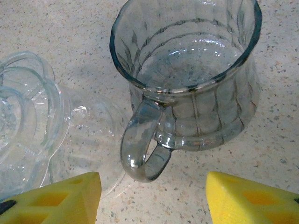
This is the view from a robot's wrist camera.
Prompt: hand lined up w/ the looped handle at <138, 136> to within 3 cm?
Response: Yes

